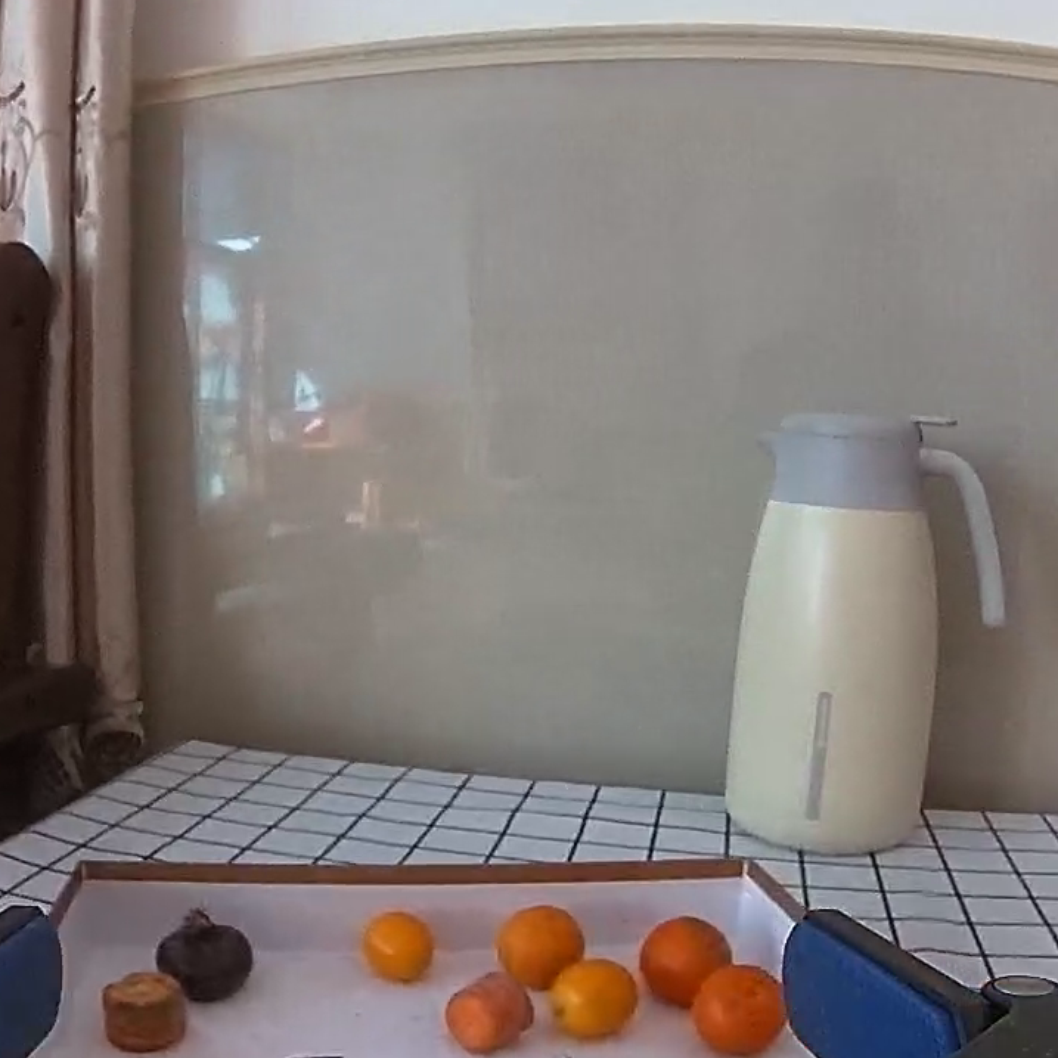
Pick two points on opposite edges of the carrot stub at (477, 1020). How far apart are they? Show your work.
True span ~ 3.7 cm
Opposite edges: (448, 1035), (528, 996)
Span in pixels = sqrt((528 - 448)**2 + (1035 - 996)**2) = 89 px
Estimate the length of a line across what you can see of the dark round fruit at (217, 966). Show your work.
True span ~ 4.1 cm
Opposite edges: (175, 926), (241, 989)
Span in pixels = sqrt((241 - 175)**2 + (989 - 926)**2) = 91 px
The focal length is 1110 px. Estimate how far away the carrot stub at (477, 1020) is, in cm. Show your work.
Distance = focal length * true span / span in pixels = 1110 * 3.7 / 89 = 46.1 cm
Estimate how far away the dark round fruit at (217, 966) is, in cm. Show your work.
Distance = focal length * true span / span in pixels = 1110 * 4.1 / 91 = 50.0 cm
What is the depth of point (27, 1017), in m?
0.119
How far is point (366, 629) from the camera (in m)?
0.883
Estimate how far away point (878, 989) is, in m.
0.111
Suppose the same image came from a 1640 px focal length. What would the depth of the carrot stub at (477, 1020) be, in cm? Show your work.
Distance = focal length * true span / span in pixels = 1640 * 3.7 / 89 = 68.2 cm
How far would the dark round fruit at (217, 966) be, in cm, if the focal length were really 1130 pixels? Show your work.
Distance = focal length * true span / span in pixels = 1130 * 4.1 / 91 = 50.9 cm
